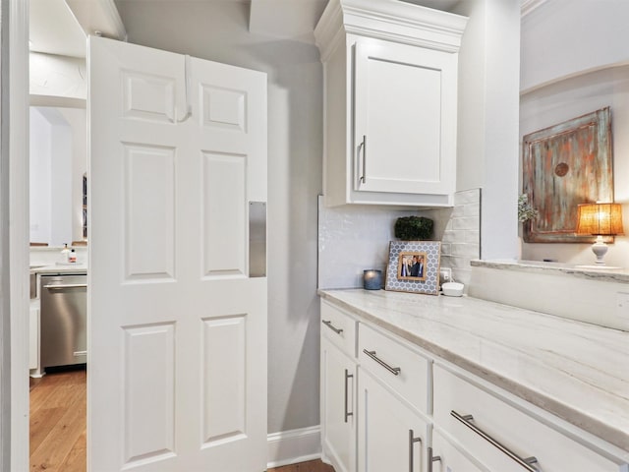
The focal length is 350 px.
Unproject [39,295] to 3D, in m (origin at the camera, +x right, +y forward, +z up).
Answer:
(-2.30, 2.91, -0.50)

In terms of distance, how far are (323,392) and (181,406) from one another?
71 cm

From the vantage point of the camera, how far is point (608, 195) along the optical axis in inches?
103

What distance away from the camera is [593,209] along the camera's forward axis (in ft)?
8.45

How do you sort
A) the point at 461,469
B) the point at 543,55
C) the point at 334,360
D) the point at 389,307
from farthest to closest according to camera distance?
the point at 543,55
the point at 334,360
the point at 389,307
the point at 461,469

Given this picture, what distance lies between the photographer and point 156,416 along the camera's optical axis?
1.60 metres

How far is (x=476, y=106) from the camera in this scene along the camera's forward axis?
1.69 m

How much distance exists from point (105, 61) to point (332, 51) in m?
1.06

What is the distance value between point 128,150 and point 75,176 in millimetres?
3177

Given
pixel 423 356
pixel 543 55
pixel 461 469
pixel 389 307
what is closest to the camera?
pixel 461 469

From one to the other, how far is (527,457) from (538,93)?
11.0ft

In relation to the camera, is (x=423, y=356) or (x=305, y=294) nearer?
(x=423, y=356)

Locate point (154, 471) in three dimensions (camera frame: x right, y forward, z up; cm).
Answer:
(-73, 159, -108)

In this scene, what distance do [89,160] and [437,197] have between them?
162cm

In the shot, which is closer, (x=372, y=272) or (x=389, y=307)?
(x=389, y=307)

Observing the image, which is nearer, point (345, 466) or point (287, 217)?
point (345, 466)

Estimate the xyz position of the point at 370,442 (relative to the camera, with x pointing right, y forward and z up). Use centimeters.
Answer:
(21, 132, -79)

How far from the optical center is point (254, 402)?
1.78m

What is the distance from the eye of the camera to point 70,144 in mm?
3998

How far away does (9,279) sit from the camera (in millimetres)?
553

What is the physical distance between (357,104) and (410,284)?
3.07 ft

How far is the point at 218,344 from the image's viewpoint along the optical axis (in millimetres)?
1704

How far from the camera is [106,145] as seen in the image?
1.49 m
